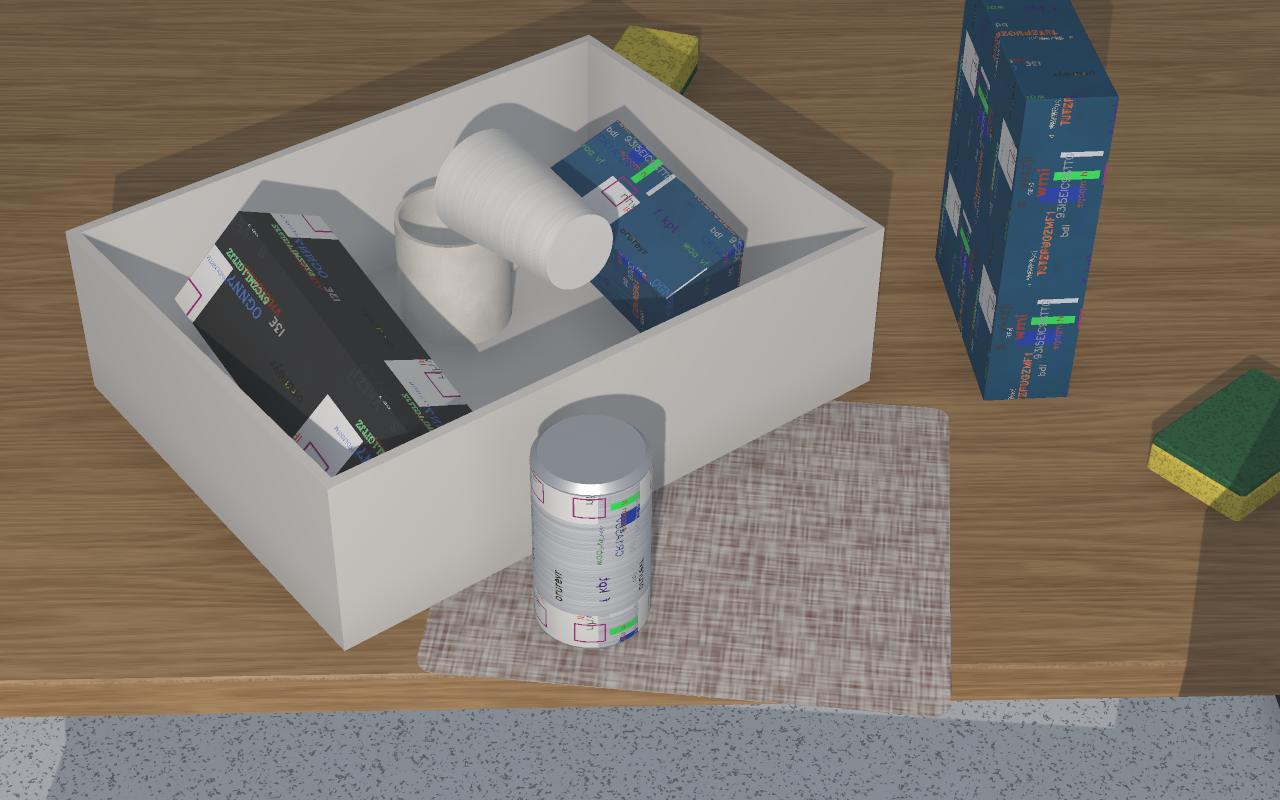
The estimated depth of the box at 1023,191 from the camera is 1.28 meters.
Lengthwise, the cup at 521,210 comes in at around 0.12 meters.
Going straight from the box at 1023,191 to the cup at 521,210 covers 0.30 meters.
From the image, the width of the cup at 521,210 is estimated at 0.06 meters.
